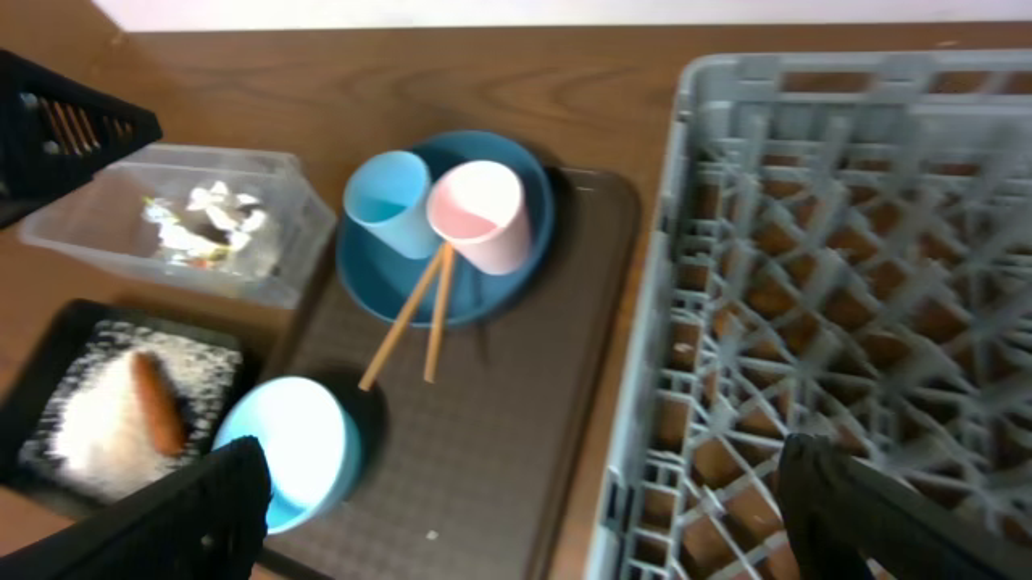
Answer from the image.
the plate near [378, 273] camera distance: 20 inches.
object width the pale pink cup: 4 inches.
sensor-to-pale pink cup distance: 17 inches.
